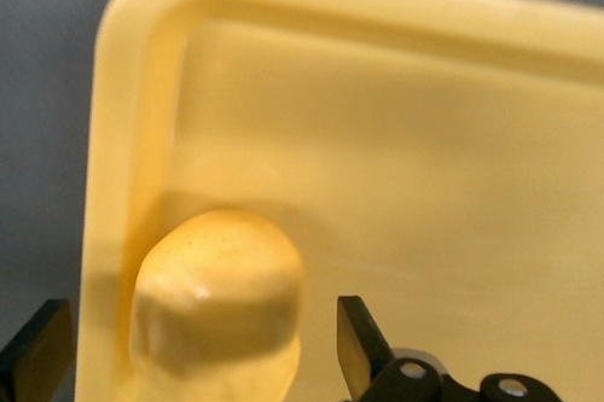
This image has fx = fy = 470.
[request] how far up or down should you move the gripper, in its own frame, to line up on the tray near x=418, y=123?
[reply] up by 7.2 cm
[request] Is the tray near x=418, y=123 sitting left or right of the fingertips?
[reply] right
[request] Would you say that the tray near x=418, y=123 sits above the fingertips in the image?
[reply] yes
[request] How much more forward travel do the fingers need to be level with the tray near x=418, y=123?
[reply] 2.0 cm
